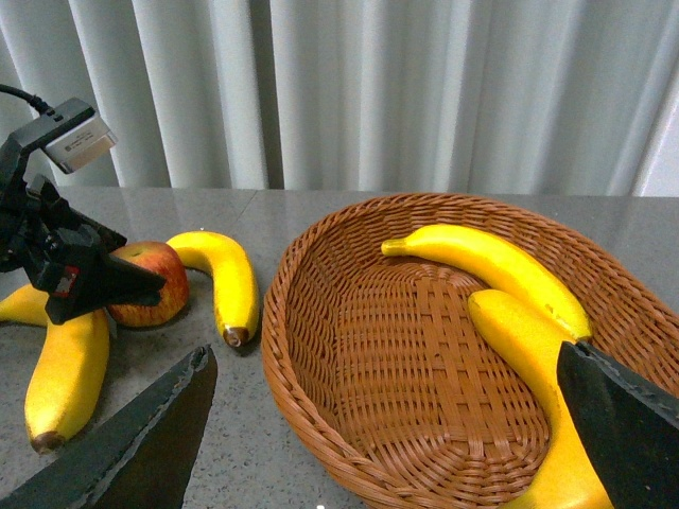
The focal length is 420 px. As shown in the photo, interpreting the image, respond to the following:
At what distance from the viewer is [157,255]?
0.35 meters

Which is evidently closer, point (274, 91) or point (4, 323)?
point (4, 323)

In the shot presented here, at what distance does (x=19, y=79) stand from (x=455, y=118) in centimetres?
60.3

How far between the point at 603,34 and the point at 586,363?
0.62 meters

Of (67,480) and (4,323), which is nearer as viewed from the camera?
(67,480)

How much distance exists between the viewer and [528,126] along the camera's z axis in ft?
1.98

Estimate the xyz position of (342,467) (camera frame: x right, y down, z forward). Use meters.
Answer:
(0.001, 0.085, 0.173)

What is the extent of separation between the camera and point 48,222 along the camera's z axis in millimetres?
271

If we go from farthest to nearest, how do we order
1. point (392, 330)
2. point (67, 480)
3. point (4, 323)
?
point (4, 323)
point (392, 330)
point (67, 480)

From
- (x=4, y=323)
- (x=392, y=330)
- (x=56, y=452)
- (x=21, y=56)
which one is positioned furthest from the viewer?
(x=21, y=56)

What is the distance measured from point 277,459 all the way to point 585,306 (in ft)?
0.82

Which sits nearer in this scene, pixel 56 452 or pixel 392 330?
pixel 56 452

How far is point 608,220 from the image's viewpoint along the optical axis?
1.764 ft

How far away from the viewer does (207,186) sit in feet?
2.20

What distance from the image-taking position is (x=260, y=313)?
0.37m

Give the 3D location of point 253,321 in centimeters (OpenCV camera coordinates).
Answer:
(-6.7, 4.8, 32.5)

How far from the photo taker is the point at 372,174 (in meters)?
0.63

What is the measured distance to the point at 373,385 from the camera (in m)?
0.28

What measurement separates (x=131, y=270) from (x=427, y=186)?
0.48 m

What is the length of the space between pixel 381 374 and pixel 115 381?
0.627 feet

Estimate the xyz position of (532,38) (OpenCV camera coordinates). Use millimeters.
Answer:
(252, -290, 549)

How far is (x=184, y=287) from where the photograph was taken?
368 millimetres

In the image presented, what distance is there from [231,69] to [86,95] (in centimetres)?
23.0
